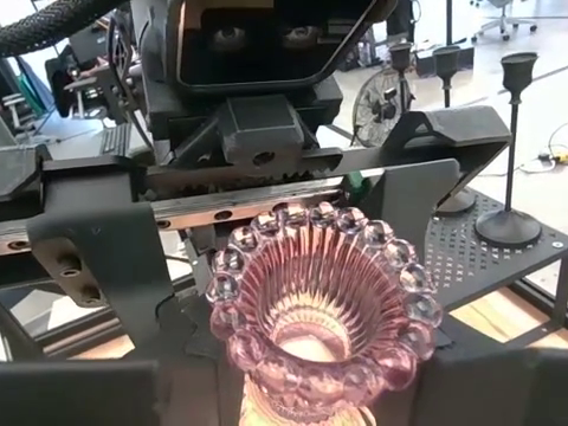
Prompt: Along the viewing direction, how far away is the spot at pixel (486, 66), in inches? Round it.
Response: About 156 inches

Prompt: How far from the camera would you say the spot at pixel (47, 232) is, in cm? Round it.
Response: About 9 centimetres

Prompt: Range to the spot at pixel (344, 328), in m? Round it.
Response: About 0.08 metres

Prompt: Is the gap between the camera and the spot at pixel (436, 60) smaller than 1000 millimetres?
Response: Yes

